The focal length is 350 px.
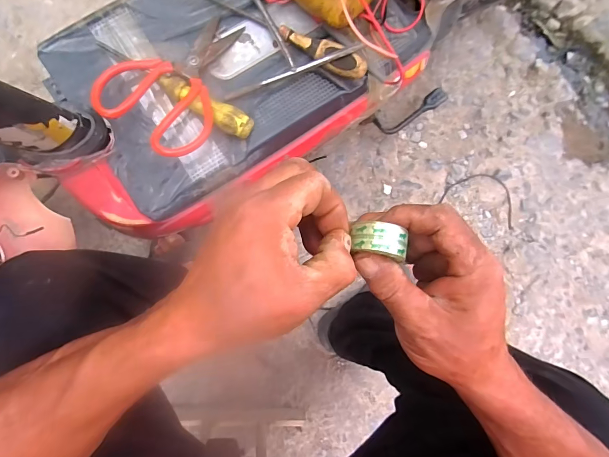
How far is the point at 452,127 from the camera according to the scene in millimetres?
895

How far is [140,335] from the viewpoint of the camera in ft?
0.649

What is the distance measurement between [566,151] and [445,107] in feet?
1.088

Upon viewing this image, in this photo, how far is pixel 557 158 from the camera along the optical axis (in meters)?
0.932

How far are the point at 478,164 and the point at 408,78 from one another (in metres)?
0.482

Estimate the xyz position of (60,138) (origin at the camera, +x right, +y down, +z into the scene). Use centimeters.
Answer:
(-25.6, -9.5, 33.7)

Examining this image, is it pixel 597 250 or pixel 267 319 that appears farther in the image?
pixel 597 250

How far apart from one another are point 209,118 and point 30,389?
297 millimetres

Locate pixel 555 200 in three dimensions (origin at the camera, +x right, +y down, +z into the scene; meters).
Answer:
(0.607, -0.070, 0.917)

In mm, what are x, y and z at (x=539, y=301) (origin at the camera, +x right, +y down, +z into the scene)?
(556, 175, 894)

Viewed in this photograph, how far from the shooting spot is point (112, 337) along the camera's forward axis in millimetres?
204

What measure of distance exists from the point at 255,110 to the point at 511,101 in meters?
0.774

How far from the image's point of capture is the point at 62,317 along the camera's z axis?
28.0cm

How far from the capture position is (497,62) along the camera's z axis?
915 millimetres

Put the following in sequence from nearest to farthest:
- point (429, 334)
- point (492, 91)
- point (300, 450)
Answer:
point (429, 334) → point (300, 450) → point (492, 91)

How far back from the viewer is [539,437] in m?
0.242

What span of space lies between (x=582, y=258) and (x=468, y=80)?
0.517m

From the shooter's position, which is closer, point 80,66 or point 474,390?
point 474,390

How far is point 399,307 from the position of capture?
226 mm

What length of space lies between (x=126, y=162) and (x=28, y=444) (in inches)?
11.55

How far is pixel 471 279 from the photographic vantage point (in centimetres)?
21.9

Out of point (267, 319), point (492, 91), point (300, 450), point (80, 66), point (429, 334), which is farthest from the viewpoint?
point (492, 91)
